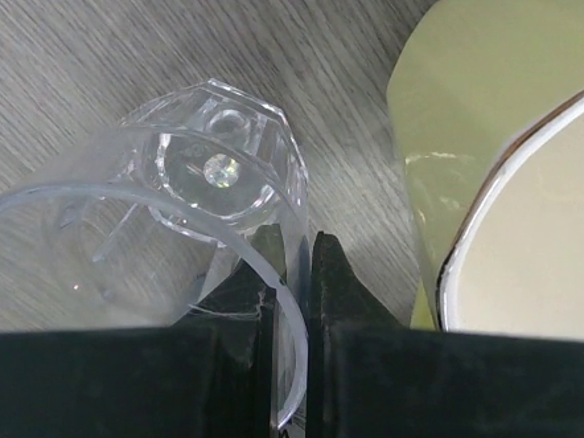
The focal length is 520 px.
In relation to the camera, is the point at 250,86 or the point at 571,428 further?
the point at 250,86

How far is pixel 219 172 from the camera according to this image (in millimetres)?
181

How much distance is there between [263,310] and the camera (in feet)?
0.305

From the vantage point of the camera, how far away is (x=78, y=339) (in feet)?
0.114

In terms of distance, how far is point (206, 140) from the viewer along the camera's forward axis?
0.178m

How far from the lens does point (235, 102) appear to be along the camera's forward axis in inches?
7.16

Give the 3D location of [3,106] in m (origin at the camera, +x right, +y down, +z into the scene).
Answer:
(-0.106, -0.041, 0.187)

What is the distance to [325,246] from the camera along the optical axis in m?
0.130

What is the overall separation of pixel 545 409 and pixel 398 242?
0.616 ft

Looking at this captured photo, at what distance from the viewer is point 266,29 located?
170mm

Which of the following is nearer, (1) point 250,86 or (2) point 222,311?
(2) point 222,311

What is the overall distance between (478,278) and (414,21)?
0.374ft

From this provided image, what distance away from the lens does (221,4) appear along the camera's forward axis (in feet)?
0.546

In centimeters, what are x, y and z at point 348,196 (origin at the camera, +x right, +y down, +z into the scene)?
(2.2, -0.9, 20.6)

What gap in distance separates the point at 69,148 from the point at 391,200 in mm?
125

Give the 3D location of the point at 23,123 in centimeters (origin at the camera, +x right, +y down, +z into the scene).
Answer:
(-10.0, -3.5, 19.1)

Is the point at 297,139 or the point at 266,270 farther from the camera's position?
the point at 297,139

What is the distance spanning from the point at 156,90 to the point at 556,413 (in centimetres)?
17.4

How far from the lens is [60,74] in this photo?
180 millimetres

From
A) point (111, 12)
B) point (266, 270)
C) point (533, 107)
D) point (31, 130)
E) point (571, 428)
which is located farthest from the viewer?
point (31, 130)

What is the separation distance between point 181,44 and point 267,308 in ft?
0.376

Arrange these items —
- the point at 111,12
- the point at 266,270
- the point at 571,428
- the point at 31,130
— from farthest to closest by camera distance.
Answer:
1. the point at 31,130
2. the point at 111,12
3. the point at 266,270
4. the point at 571,428
